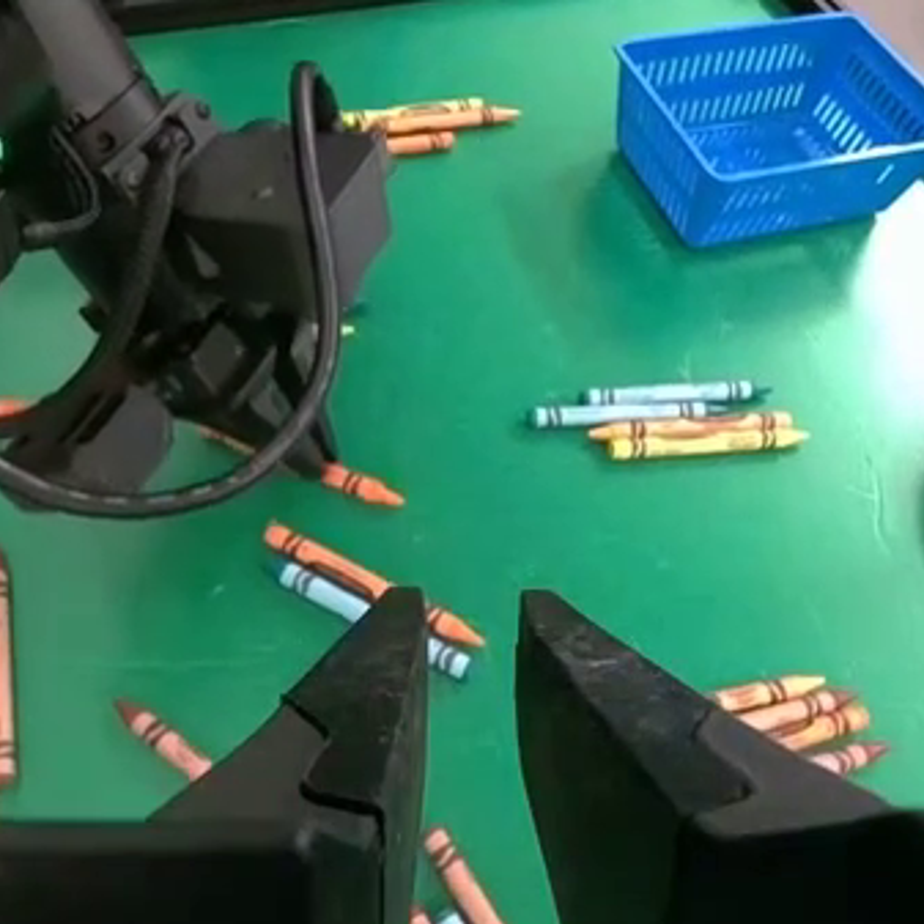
Taking error as where the robot ended minus where it should be, in image x increasing rightward: if it should be at the orange crayon seen at (283,538) but ended at the brown crayon seen at (472,895), is the error negative or positive? -> positive
Quick one, camera's view: which side of the orange crayon seen at (283,538) is farther from the gripper, left or right? -> left
Scanning the photo bottom row first and moving up, which gets encountered earlier, the orange crayon seen at (283,538) or the brown crayon seen at (472,895)? -> the brown crayon
